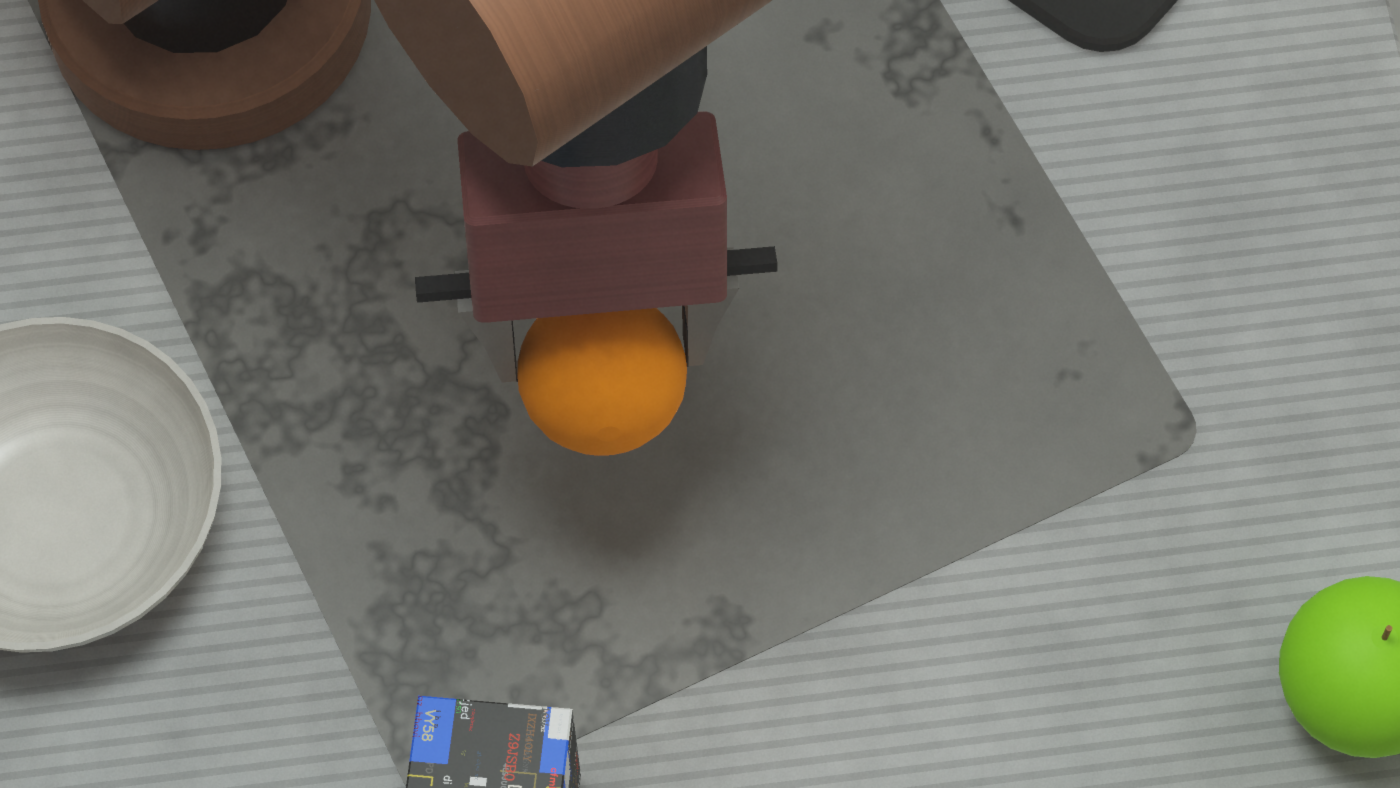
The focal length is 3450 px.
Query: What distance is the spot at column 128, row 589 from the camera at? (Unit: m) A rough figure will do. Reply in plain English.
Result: Looks like 1.4 m.
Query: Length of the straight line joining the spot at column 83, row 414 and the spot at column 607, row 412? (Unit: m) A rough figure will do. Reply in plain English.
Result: The distance is about 0.3 m.
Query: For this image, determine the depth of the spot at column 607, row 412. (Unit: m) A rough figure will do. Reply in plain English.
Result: Close to 1.3 m.
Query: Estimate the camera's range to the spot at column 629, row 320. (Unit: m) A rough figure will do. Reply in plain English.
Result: 1.3 m, roughly.
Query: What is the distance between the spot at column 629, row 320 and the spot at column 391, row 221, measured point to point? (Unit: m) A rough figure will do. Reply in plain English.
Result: Straight line: 0.2 m.
